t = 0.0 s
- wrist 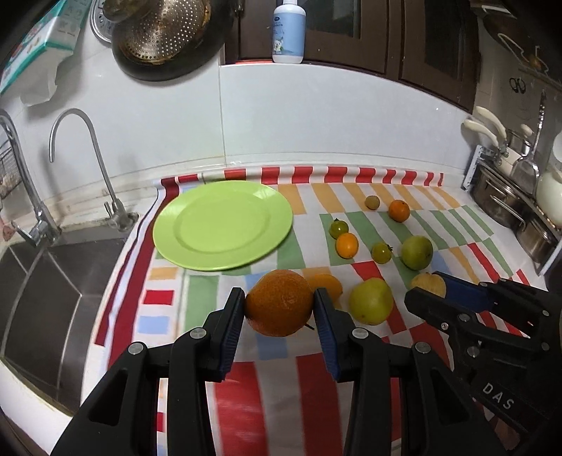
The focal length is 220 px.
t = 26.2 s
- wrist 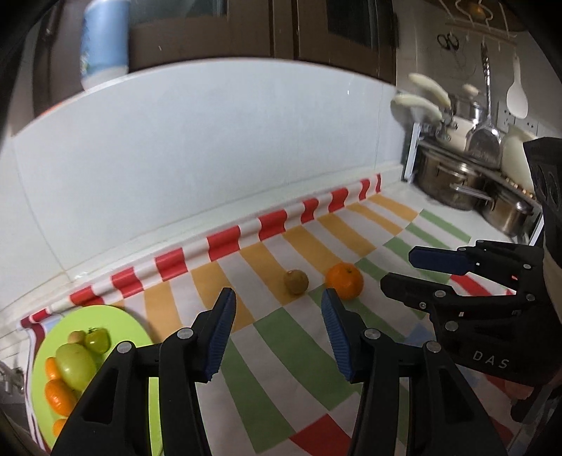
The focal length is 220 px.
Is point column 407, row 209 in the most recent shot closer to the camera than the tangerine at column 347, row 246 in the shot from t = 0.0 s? no
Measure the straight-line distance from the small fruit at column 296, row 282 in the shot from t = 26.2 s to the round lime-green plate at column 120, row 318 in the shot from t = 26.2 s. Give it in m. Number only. 0.203
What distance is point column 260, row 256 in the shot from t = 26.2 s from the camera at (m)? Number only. 0.287
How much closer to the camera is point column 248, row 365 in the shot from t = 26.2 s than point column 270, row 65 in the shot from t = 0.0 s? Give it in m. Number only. 0.123
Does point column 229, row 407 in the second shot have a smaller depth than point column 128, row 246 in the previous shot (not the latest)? yes
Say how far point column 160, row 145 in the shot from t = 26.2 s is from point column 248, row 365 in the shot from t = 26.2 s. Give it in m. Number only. 0.236
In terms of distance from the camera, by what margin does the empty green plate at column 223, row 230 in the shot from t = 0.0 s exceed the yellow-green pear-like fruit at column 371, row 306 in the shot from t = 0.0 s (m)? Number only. 0.132
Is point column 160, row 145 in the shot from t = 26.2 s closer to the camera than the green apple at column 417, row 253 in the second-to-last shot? yes
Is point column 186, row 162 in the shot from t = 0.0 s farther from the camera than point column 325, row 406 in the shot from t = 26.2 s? yes
